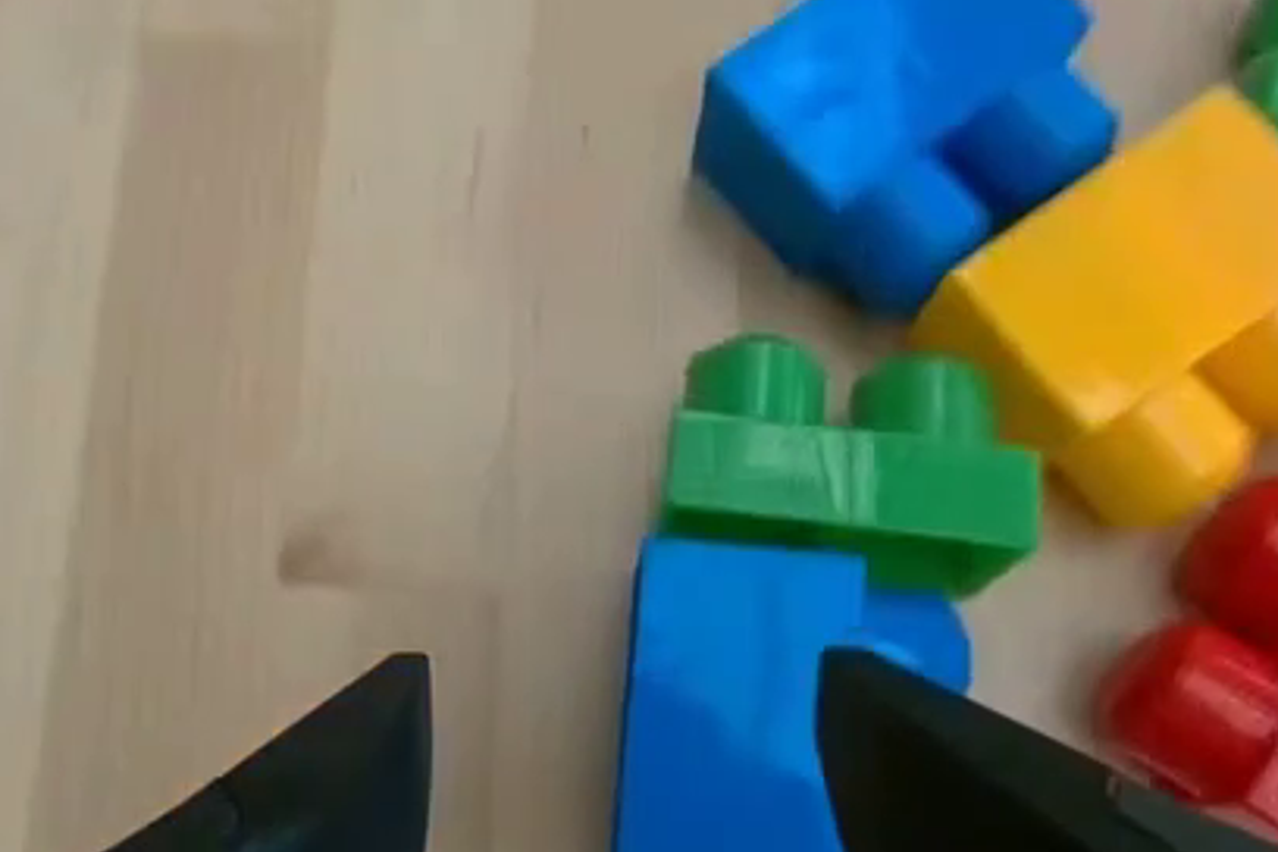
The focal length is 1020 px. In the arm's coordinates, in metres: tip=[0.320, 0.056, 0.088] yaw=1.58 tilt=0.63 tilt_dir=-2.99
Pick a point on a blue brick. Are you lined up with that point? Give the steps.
Blue brick: at (737, 743)
Where the gripper would land, going straight down: (622, 744)
Error right in the image ≈ 0.018 m
Error up in the image ≈ 0.000 m
Image right, in the arm's axes = (cos(yaw), sin(yaw)) = (cos(1.58), sin(1.58)) = (-0.009, 1.000)
Image up, in the arm's axes = (-sin(yaw), cos(yaw)) = (-1.000, -0.009)
Move = error right * image right + error up * image up = 0.018 * (-0.009, 1.000) + 0.000 * (-1.000, -0.009) = (0.000, 0.018) m
Target = tip + move = (0.320, 0.056) + (0.000, 0.018) = (0.320, 0.074) m
Length of the move = sqrt(0.000^2 + 0.018^2) = 0.018 m
Lined up (within 0.02 m)? 0.018 < 0.02, so yes
